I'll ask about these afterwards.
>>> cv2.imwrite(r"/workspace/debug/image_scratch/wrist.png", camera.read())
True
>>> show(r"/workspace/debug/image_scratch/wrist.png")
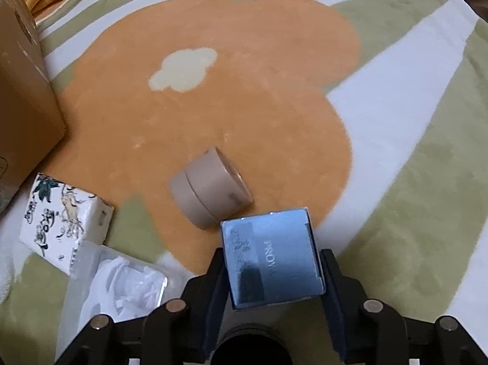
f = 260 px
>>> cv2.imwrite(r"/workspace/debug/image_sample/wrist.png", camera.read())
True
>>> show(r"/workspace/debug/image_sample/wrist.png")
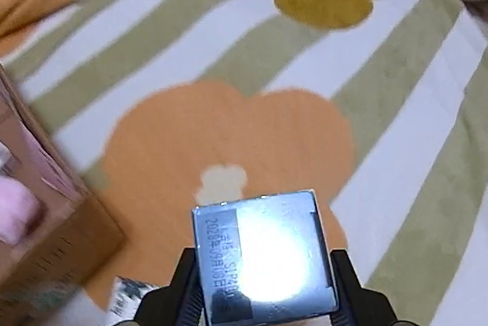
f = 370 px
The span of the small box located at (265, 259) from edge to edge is 3.6 centimetres.
